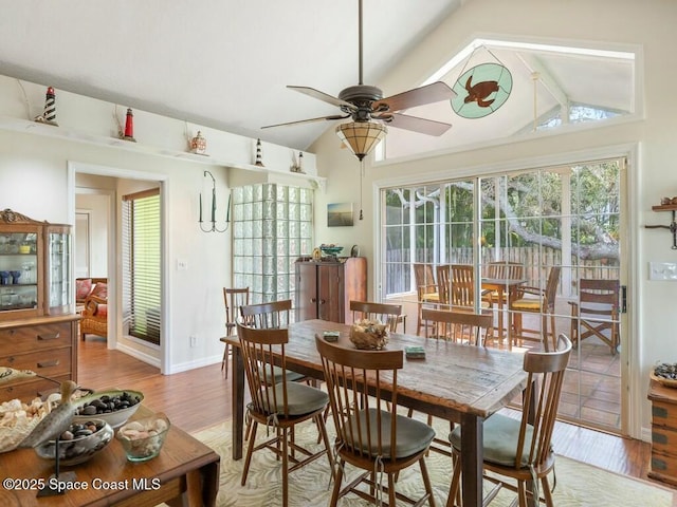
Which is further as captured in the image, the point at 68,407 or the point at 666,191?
the point at 666,191

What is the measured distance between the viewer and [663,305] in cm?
293

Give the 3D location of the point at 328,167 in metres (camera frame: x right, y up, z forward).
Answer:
(-0.13, 1.11, 5.19)

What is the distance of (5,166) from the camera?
3.30 meters

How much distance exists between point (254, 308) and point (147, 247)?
2.75 meters

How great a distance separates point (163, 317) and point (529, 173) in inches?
159

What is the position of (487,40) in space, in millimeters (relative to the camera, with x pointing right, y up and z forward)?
(1404, 2014, 3812)

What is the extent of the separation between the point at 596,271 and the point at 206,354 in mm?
4197

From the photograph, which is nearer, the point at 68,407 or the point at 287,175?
the point at 68,407

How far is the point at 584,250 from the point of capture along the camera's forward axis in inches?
130

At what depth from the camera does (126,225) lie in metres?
5.50

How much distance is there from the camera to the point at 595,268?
3268 millimetres

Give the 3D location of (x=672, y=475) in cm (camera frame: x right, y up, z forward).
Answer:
(203, -136, 246)

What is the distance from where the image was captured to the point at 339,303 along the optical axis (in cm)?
445

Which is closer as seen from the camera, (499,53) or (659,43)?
(659,43)

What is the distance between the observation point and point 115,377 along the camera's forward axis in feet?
14.8

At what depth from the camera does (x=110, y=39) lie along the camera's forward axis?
3156 mm

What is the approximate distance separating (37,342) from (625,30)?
5.23m

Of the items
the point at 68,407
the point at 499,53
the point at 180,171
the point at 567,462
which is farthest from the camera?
the point at 180,171

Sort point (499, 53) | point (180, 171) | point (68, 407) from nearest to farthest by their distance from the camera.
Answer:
point (68, 407)
point (499, 53)
point (180, 171)

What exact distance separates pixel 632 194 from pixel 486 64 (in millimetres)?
1824

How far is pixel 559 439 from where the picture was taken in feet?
10.0

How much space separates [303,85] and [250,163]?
1025 millimetres
